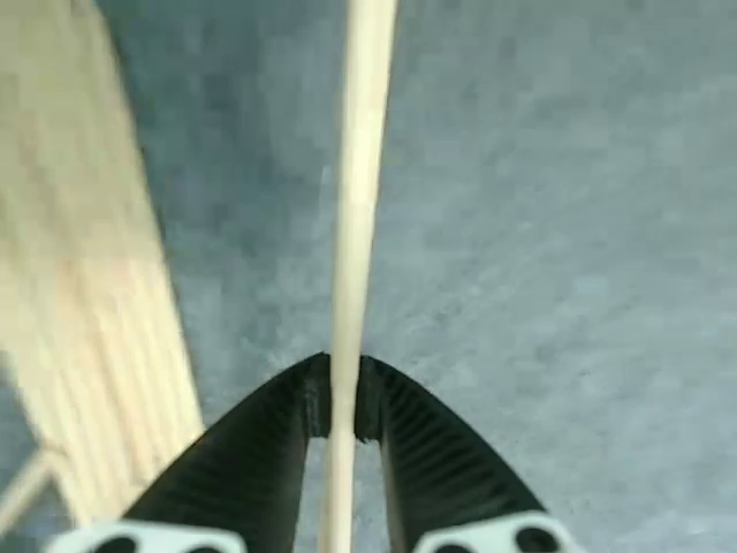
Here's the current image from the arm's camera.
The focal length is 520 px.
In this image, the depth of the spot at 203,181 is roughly 14 cm.
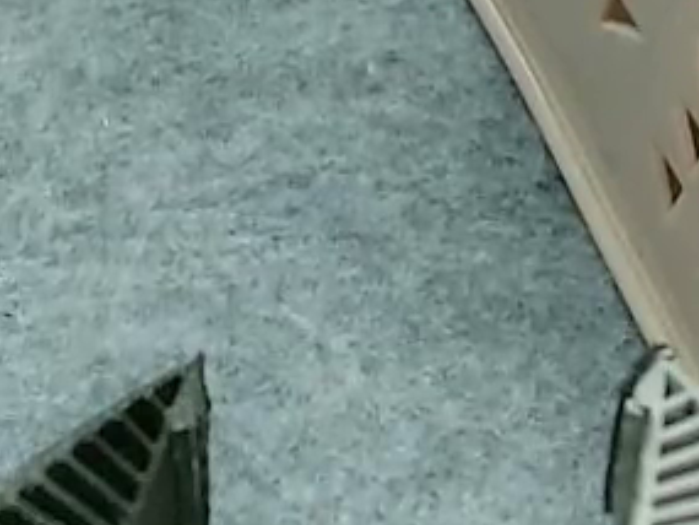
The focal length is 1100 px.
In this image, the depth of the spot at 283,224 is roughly 22 cm.
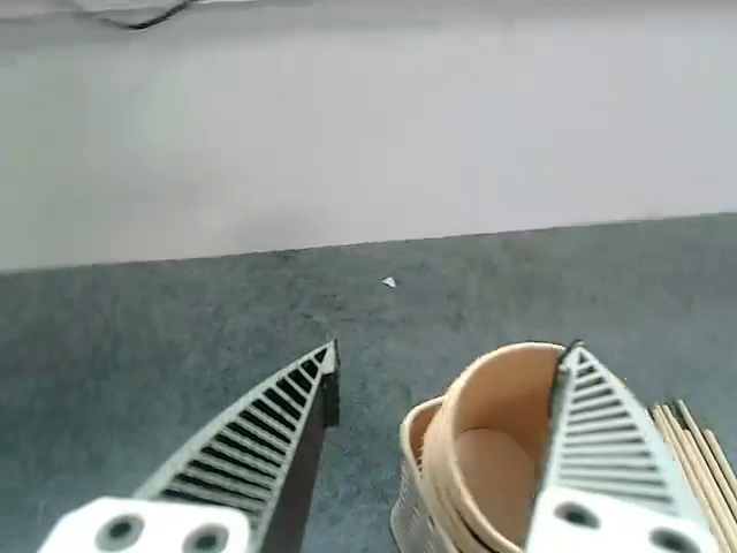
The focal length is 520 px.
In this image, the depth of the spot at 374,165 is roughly 42 cm.
